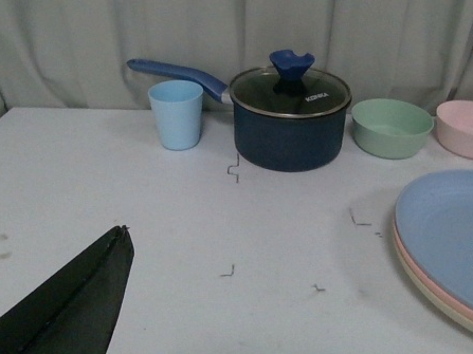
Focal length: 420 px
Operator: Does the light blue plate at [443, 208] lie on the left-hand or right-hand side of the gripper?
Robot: Right
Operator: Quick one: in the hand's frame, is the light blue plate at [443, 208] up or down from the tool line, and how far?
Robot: Down 244 mm
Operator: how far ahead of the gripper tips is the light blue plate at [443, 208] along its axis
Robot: About 308 mm
